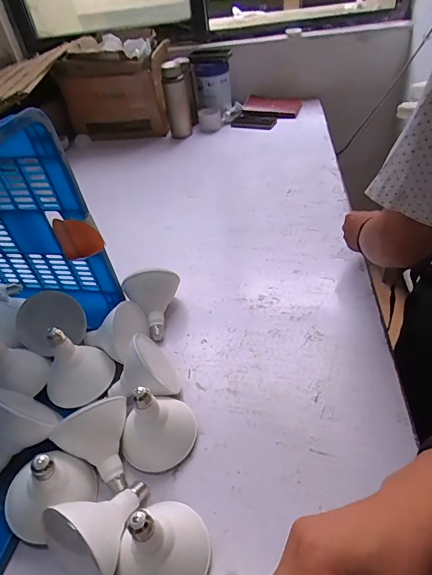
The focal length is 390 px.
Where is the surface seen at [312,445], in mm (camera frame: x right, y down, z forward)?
(139, 228, 558)

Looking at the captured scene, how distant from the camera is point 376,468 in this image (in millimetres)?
528

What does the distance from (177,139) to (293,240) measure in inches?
30.40

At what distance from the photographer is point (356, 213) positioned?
2.455 feet

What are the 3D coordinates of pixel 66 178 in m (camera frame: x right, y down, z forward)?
(-0.226, -0.165, 0.584)

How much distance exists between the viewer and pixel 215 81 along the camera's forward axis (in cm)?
140.9

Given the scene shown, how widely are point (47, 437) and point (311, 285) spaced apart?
21.16 inches

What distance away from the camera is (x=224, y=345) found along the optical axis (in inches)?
28.05

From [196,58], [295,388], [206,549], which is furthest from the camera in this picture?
[196,58]

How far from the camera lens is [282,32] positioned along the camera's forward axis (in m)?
1.52

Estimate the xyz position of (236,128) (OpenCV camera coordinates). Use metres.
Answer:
(0.073, -0.570, 1.386)

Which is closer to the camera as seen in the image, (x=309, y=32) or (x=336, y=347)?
(x=336, y=347)

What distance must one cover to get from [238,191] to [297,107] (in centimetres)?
55.7

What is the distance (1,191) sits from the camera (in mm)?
621

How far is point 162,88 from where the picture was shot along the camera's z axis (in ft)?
4.34

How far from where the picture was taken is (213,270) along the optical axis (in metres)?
0.87

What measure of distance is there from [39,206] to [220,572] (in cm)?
57.9

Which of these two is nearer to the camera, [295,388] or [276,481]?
[276,481]

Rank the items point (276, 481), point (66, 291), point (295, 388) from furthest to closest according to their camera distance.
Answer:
1. point (66, 291)
2. point (295, 388)
3. point (276, 481)

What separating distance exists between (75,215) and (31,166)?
0.305ft

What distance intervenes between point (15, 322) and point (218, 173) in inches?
35.08

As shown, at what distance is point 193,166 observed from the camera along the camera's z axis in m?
1.40

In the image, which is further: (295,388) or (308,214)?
(308,214)
